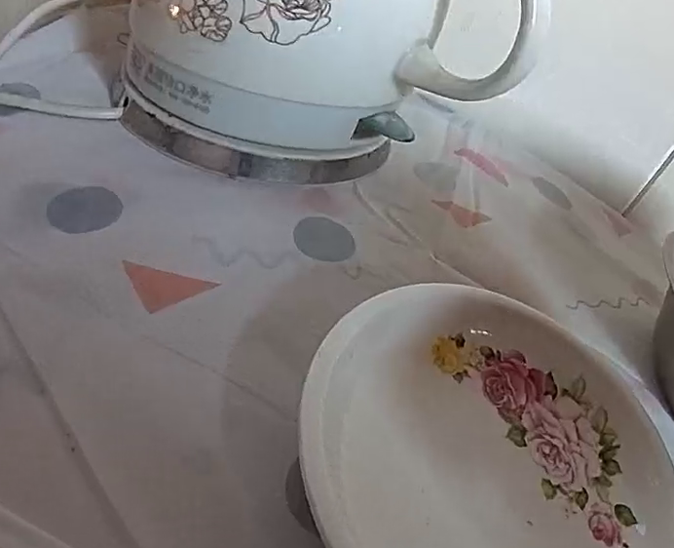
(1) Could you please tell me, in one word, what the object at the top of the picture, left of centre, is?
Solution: Kettle
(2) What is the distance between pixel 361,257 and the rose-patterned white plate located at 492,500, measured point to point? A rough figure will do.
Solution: 12 centimeters
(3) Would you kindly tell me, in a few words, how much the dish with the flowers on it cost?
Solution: I can't tell from the photo.
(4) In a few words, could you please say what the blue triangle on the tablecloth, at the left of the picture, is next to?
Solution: It's orange-red, near grey ovals.
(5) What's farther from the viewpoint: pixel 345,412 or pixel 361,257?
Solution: pixel 361,257
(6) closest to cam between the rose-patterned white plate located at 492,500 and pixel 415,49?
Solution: the rose-patterned white plate located at 492,500
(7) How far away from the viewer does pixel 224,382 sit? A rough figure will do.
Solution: 19 centimeters
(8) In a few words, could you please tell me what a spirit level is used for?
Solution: Checking whether surfaces are level.
